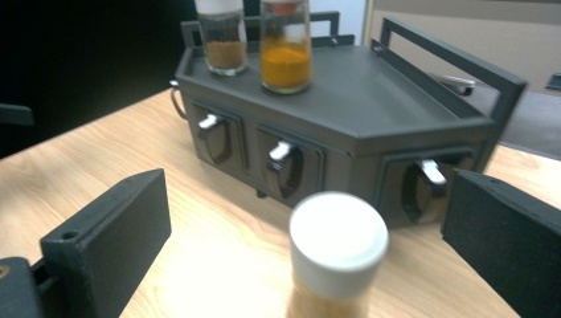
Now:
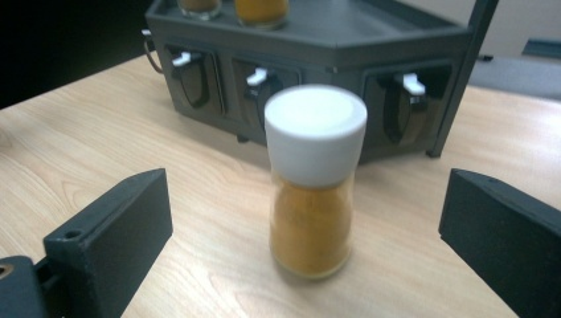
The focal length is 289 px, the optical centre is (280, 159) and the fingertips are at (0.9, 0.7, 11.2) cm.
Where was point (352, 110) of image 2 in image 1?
[373, 238]
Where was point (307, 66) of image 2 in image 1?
[329, 147]
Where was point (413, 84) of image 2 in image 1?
[433, 173]
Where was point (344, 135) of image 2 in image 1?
[364, 268]
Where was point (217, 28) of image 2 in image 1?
[243, 98]
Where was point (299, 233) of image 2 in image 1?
out of view
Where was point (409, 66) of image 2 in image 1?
[430, 153]
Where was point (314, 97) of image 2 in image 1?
[333, 206]
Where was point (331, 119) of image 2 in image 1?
[352, 248]
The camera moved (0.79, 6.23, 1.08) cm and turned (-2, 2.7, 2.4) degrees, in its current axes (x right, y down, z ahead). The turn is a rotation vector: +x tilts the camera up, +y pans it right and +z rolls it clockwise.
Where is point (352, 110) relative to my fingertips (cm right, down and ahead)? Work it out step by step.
In image 1: (373, 238)
Lens distortion: small
With the camera's turn undone = (373, 238) rotated by (2, -2.7, -2.4) degrees = (360, 223)
Disparity in y = 223 - 110 = 113 px
Pixels from centre = 223 - 159 = 64 px
Depth = (focal length * move down - pixels from centre * move ahead) / disparity = (289 * 6.23 - 64 * 1.08) / 113 = (1800.47 - 69.12) / 113 = 1731.35 / 113 = 15.3 cm
Right of the camera = (x - centre x) * depth / focal length = (352 - 280) * 15.3 / 289 = 3.8 cm
Down from the camera = (y - centre y) * depth / focal length = (110 - 159) * 15.3 / 289 = -2.6 cm
Offset = (right, down, depth) - fingertips = (3.8, -2.6, 15.3) - (0.9, 0.7, 11.2) = (2.9, -3.3, 4.1) cm
Between the fingers? no
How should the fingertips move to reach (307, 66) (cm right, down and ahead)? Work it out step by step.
In image 1: (329, 147)
Lens distortion: small
With the camera's turn undone = (329, 147) rotated by (2, -2.7, -2.4) degrees = (314, 135)
Disparity in y = 135 - 66 = 69 px
Pixels from centre = 135 - 159 = -24 px
Depth = (focal length * move down - pixels from centre * move ahead) / disparity = (289 * 6.23 - (-24) * 1.08) / 69 = (1800.47 - (-25.92)) / 69 = 1826.39 / 69 = 26.5 cm
Right of the camera = (x - centre x) * depth / focal length = (307 - 280) * 26.5 / 289 = 2.5 cm
Down from the camera = (y - centre y) * depth / focal length = (66 - 159) * 26.5 / 289 = -8.5 cm
Offset = (right, down, depth) - fingertips = (2.5, -8.5, 26.5) - (0.9, 0.7, 11.2) = (1.6, -9.2, 15.3) cm
Between the fingers? no
